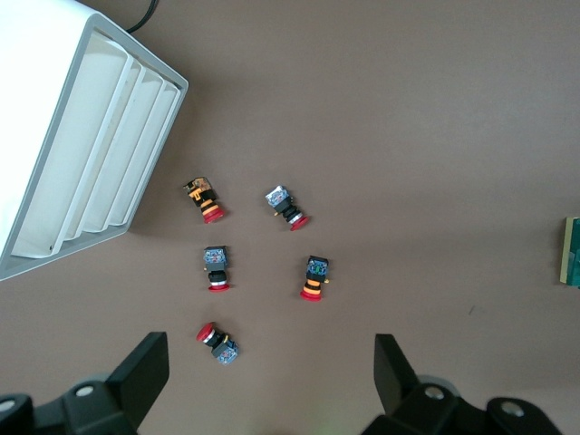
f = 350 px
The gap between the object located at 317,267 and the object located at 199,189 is 168 millimeters.
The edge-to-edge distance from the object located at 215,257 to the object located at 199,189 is 44 millimeters.
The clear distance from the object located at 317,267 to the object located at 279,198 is 55 millimeters.
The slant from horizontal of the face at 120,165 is 89°.
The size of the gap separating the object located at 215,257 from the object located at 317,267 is 127 millimeters.
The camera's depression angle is 82°.
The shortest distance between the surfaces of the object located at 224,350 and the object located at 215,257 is 70 millimeters.
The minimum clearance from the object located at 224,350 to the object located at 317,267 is 159 millimeters.
